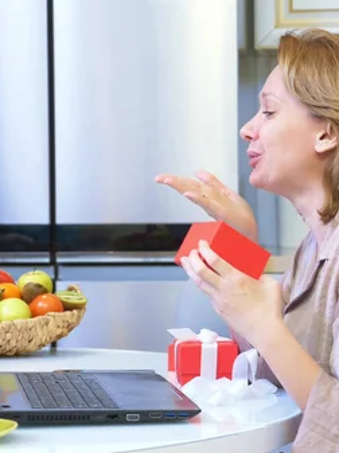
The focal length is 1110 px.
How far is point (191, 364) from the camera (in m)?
1.650
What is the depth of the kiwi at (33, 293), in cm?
191.2
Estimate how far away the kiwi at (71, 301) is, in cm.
194.2
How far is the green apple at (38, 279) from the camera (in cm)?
197.8
